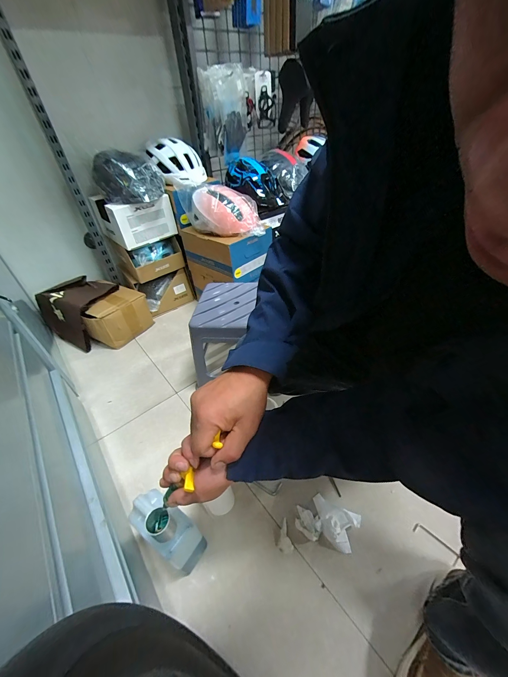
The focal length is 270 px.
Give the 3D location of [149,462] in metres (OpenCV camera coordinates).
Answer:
(-0.284, 0.337, 0.734)

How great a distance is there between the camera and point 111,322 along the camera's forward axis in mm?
1040

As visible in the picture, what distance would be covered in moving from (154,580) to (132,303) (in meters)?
0.889

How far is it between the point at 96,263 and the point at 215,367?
0.796m

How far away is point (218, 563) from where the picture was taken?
0.565 meters

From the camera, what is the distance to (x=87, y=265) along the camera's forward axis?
1.243 m

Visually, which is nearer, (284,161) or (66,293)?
(66,293)

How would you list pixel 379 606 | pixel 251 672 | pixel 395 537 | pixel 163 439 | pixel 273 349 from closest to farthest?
pixel 273 349 < pixel 251 672 < pixel 379 606 < pixel 395 537 < pixel 163 439

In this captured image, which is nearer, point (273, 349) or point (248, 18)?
point (273, 349)

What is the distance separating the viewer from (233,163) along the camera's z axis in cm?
115.2

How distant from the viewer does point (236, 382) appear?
1.118ft

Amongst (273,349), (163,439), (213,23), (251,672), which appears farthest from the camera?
(213,23)

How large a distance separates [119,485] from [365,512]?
23.68 inches

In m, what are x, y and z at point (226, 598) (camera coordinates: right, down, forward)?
(-0.054, 0.500, 0.520)

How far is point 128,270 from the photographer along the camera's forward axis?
3.908 feet

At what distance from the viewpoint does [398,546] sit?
567 mm

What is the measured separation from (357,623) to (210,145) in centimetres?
151.8

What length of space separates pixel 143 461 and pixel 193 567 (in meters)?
0.287

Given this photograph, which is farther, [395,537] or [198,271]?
[198,271]

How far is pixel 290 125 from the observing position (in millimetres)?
1322

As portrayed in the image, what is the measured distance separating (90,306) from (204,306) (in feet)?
1.715

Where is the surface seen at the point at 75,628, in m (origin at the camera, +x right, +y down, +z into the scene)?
(-0.136, 0.221, 0.206)

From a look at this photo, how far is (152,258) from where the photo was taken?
3.771 ft
